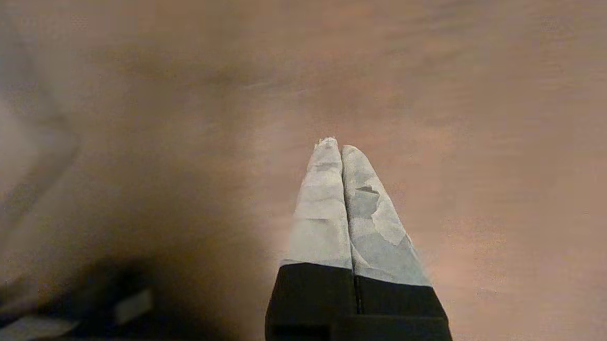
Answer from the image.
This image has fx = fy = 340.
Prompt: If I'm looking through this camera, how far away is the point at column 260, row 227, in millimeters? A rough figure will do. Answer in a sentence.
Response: The scene depth at the point at column 260, row 227 is 554 mm.

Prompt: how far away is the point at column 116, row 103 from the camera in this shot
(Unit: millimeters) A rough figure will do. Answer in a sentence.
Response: The distance from the camera to the point at column 116, row 103 is 522 mm.

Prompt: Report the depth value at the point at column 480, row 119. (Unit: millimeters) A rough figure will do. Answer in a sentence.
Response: The z-distance from the camera to the point at column 480, row 119 is 491 mm.

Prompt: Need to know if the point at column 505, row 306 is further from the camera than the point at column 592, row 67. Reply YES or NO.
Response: YES

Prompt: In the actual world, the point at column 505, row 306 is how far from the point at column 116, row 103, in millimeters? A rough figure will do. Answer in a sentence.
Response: As the crow flies, the point at column 505, row 306 to the point at column 116, row 103 is 710 mm.

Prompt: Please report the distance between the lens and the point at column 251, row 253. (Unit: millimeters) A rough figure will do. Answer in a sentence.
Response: The camera is separated from the point at column 251, row 253 by 566 mm.

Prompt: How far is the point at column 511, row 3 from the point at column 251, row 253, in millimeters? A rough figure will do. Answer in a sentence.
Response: A straight line from the point at column 511, row 3 to the point at column 251, row 253 would be 532 mm long.

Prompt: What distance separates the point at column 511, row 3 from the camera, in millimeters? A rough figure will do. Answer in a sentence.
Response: The image puts the point at column 511, row 3 at a depth of 452 mm.

